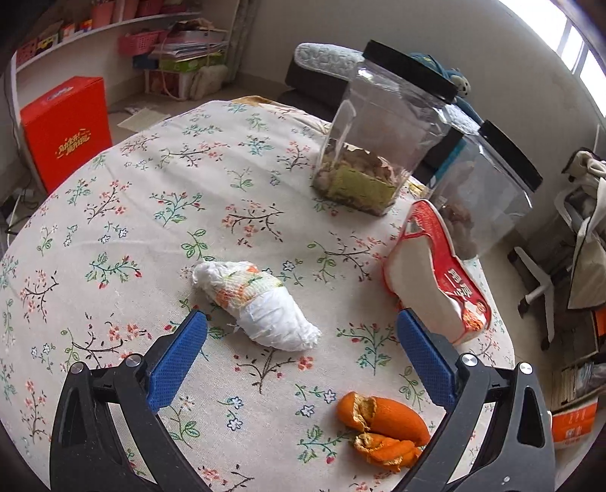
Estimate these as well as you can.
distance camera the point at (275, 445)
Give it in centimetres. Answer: 11 cm
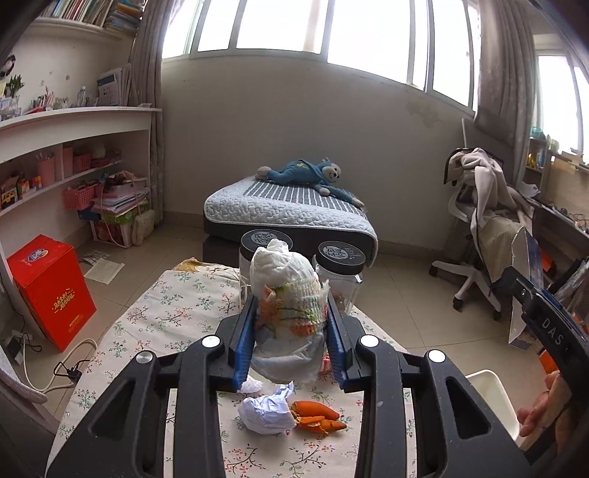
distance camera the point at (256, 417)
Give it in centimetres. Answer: 22 cm
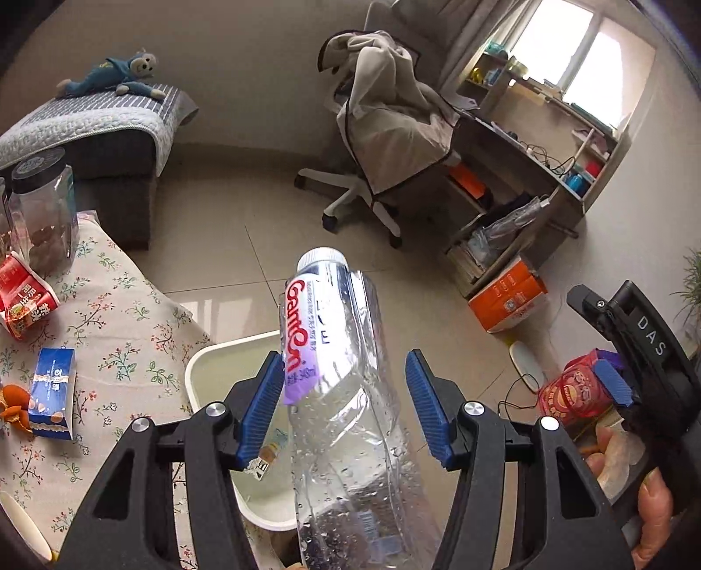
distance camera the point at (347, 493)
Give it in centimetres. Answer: 7 cm
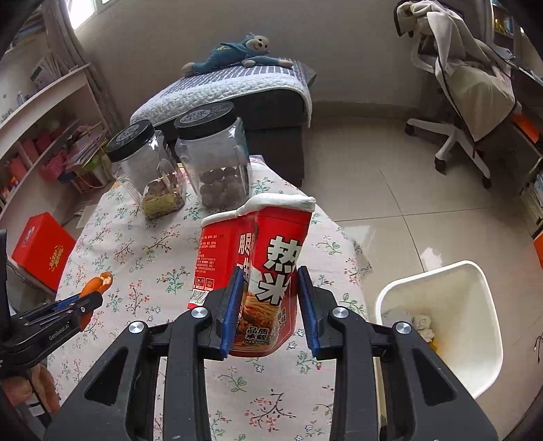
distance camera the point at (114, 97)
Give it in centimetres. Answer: 89 cm
